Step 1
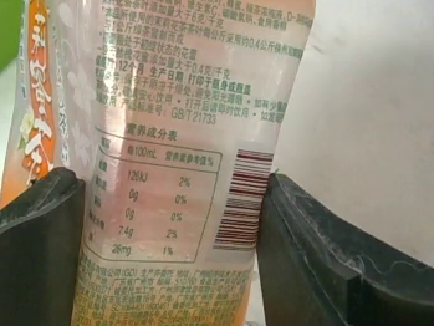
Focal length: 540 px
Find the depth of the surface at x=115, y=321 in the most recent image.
0.137m

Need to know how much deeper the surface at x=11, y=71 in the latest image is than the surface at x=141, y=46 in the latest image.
0.436m

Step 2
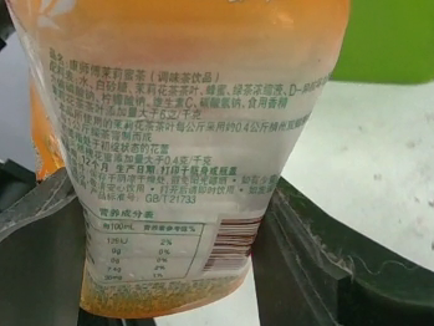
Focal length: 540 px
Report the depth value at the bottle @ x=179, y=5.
0.081m

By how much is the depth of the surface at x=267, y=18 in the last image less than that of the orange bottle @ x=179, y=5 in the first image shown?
0.037m

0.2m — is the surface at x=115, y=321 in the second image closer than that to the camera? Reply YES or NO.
NO

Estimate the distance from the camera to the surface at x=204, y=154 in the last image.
0.105m

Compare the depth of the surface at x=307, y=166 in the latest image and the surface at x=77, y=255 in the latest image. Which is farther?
The surface at x=307, y=166 in the latest image

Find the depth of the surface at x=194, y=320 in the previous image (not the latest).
0.145m

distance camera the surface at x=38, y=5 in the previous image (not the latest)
0.144m

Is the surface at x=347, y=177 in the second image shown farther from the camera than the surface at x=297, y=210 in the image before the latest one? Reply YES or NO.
YES

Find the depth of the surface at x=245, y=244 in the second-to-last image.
0.142m

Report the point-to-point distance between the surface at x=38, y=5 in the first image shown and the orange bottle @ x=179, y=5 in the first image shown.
0.047m

